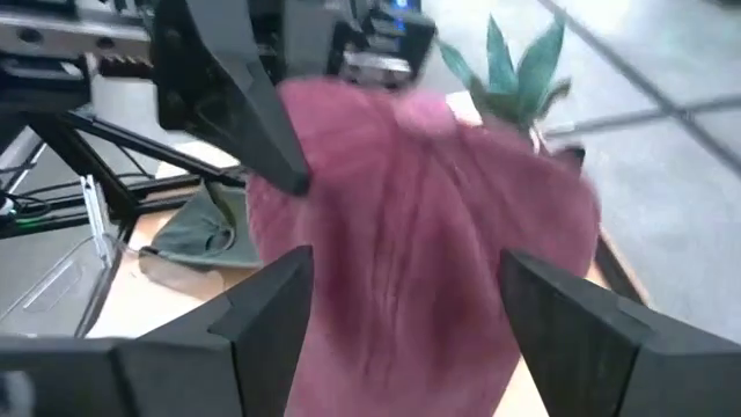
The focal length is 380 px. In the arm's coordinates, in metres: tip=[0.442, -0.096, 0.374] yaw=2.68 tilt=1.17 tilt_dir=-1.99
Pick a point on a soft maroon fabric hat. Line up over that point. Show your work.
Soft maroon fabric hat: pixel (435, 191)
Where the gripper would land: (407, 298)
Gap right in the picture ≈ 0.011 m
Gap up in the picture ≈ 0.019 m
Picture right, in the arm's axes = (cos(yaw), sin(yaw)) = (cos(2.68), sin(2.68)) = (-0.895, 0.445)
Picture up, in the arm's axes = (-sin(yaw), cos(yaw)) = (-0.445, -0.895)
Move = gap right · picture right + gap up · picture up = 0.011 · (-0.895, 0.445) + 0.019 · (-0.445, -0.895) = (-0.018, -0.012) m
Goal = tip + move = (0.442, -0.096) + (-0.018, -0.012) = (0.424, -0.108) m
Distance to move = √((-0.018)² + (-0.012)²) = 0.022 m
Lined up before the move (within 0.02 m)? 0.022 ≥ 0.02, so no
